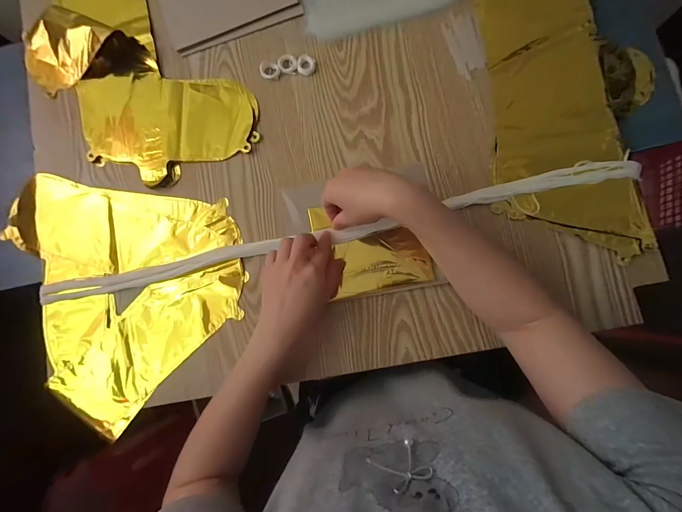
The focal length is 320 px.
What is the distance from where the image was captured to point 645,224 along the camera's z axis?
1.293 feet

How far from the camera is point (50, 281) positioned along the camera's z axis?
1.480 ft

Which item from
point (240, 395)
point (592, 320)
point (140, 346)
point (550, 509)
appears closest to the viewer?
point (550, 509)

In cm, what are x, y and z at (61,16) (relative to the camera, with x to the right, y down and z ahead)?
(-42.2, -36.1, 48.3)

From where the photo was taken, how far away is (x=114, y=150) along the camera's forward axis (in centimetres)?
46.5

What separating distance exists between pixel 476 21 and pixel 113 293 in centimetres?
62.5

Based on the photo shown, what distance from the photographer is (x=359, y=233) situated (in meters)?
0.41

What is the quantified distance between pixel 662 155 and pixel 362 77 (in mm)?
802

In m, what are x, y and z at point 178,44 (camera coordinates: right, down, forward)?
(-0.242, -0.316, 0.478)

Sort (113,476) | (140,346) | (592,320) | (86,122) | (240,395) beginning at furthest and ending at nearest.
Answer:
(113,476)
(86,122)
(140,346)
(592,320)
(240,395)

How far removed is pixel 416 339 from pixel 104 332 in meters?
0.42

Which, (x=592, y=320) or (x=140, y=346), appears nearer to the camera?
(x=592, y=320)

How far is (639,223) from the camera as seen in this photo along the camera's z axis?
39.3 centimetres

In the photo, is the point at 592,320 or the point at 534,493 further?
the point at 592,320

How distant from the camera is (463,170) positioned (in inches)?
16.45

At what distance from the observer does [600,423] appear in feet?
0.77

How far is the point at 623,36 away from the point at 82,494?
1.57 m

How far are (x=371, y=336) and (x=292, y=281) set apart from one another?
131mm

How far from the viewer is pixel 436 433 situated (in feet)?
0.86

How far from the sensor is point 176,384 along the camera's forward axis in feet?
1.38

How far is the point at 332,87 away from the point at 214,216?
24.5 cm

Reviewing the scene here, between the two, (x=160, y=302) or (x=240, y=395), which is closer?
(x=240, y=395)

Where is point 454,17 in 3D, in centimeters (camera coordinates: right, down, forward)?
(15.7, -32.9, 44.2)
